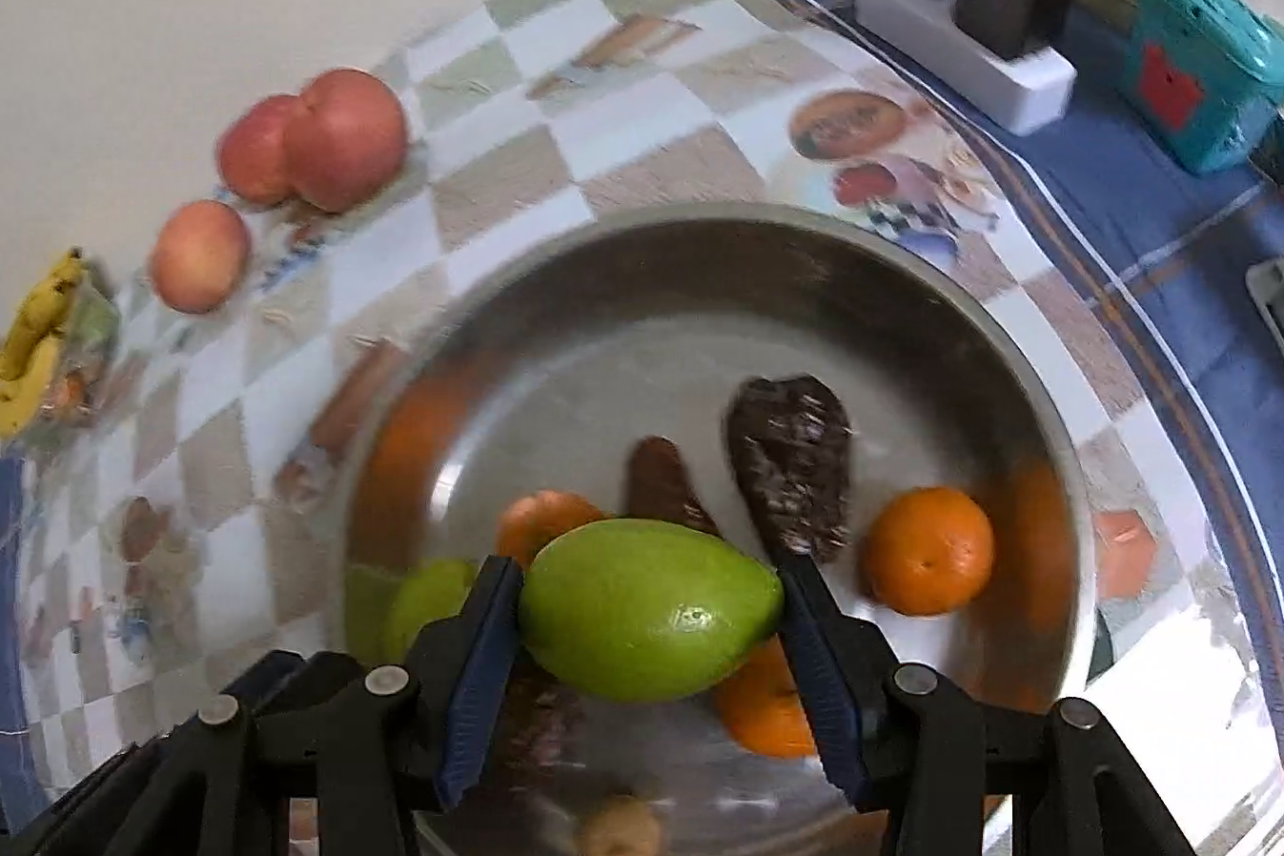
1. Quick one: in the image, is the metal bowl seen at (627,329) down or up from the green fruit seen at (627,608)?
up
2. Is the green fruit seen at (627,608) too wide for the jaws at an opening of 9 centimetres? Write 1 for yes and 0 for no.
0
3. How does the metal bowl seen at (627,329) compare with the green fruit seen at (627,608) in distance from the camera? Answer closer or farther.
farther
